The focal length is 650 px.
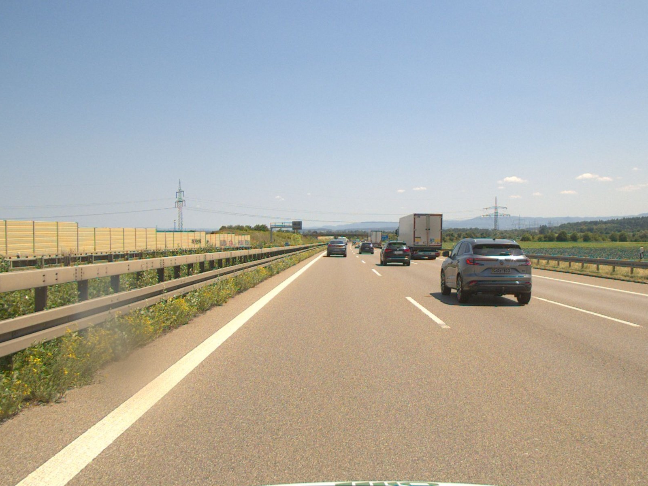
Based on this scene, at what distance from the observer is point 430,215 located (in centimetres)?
5740

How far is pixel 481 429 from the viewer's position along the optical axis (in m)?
5.39

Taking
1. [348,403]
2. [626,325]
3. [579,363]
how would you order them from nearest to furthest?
[348,403], [579,363], [626,325]

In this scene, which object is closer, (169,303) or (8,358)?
(8,358)

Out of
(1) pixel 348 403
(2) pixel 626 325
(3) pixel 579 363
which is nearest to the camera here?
(1) pixel 348 403

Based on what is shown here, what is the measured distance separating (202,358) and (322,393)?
2.49 metres

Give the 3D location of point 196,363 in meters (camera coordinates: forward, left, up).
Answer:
(8.29, 1.60, -1.43)

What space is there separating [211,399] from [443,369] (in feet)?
9.69

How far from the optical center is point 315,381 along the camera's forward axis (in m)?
7.28

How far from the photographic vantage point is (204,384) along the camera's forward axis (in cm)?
709

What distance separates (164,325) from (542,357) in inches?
230

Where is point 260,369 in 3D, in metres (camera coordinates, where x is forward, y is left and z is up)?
(7.95, 0.77, -1.46)

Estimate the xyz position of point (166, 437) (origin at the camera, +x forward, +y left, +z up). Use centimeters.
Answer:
(525, 124, -147)

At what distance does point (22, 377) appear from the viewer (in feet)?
20.5

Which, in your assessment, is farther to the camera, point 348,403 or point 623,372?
point 623,372

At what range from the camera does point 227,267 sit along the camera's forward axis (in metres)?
20.7

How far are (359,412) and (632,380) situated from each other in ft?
11.5

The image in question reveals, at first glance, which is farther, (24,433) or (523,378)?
(523,378)

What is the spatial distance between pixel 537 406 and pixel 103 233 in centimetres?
7780

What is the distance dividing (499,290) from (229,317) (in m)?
6.02

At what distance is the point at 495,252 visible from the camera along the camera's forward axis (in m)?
14.6

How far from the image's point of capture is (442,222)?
57114 millimetres

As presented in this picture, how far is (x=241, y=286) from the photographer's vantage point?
19.0 meters
